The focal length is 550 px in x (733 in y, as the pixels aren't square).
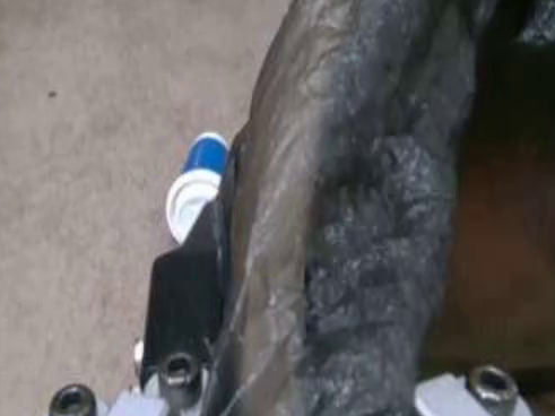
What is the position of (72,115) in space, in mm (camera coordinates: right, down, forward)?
(-308, -105, 801)

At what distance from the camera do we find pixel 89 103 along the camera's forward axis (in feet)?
2.689

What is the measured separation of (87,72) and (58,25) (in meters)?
0.125

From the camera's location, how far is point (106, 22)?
95.1 centimetres

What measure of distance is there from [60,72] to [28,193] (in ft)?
0.689

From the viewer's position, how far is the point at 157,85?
2.841 feet

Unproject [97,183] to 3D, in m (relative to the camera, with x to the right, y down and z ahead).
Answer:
(-0.247, -0.025, 0.735)

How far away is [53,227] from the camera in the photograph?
0.683m

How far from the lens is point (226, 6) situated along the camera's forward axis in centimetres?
102.6

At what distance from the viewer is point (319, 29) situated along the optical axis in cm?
11.8

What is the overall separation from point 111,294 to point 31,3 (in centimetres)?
53.5

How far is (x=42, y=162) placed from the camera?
0.742 meters

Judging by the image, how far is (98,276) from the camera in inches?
25.64

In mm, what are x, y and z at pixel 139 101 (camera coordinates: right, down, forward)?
(-214, -124, 838)

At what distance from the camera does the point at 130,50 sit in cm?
91.5
